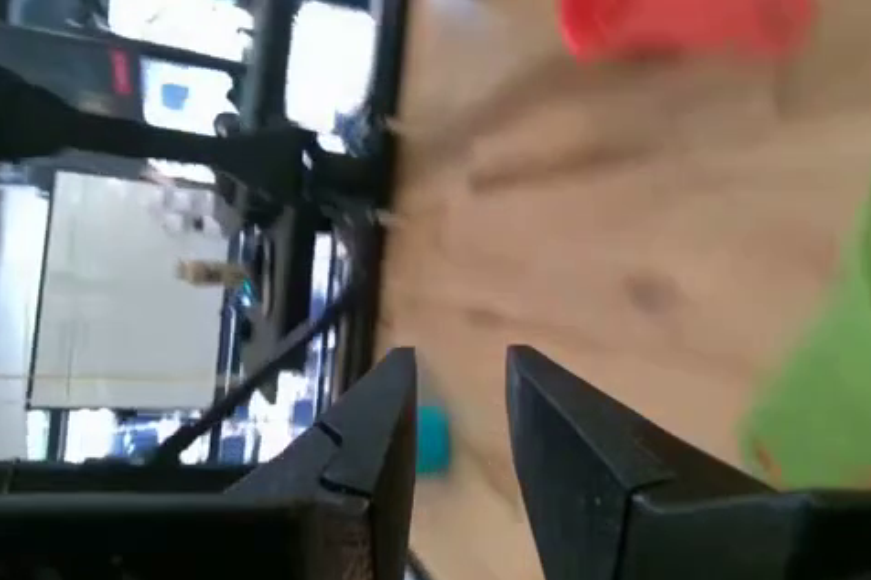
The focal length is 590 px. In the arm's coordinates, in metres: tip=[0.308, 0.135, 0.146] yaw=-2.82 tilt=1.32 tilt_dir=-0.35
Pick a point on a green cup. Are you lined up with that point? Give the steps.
Green cup: at (870, 410)
Where the gripper would land if it went straight down: right of the image
Offset right in the image ≈ -0.036 m
Offset up in the image ≈ -0.004 m
Image right, in the arm's axes = (cos(yaw), sin(yaw)) = (cos(-2.82), sin(-2.82)) = (-0.949, -0.316)
Image up, in the arm's axes = (-sin(yaw), cos(yaw)) = (0.316, -0.949)
Move = offset right × image right + offset up × image up = -0.036 × (-0.949, -0.316) + (-0.004) × (0.316, -0.949) = (0.033, 0.015) m
New position = tip + move = (0.308, 0.135) + (0.033, 0.015) = (0.341, 0.150) m
Distance to move = √(0.033² + 0.015²) = 0.036 m
Lined up (within 0.02 m)? 0.036 ≥ 0.02, so no
